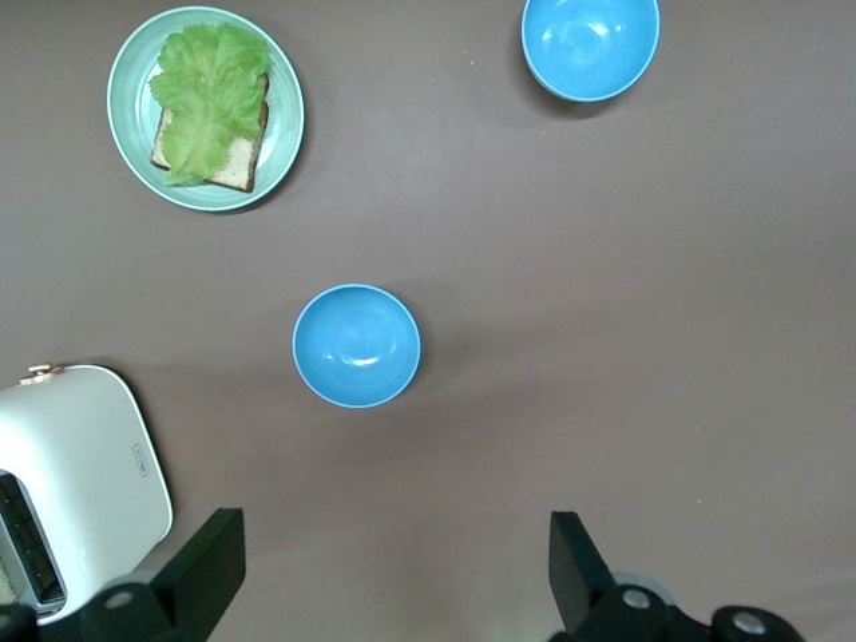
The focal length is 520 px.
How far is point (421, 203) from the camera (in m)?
0.578
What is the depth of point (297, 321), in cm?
54.5
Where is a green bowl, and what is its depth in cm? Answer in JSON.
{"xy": [131, 107], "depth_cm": 53.9}
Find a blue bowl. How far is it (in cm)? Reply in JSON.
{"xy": [355, 341], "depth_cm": 59.3}
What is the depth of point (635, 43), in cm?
52.7
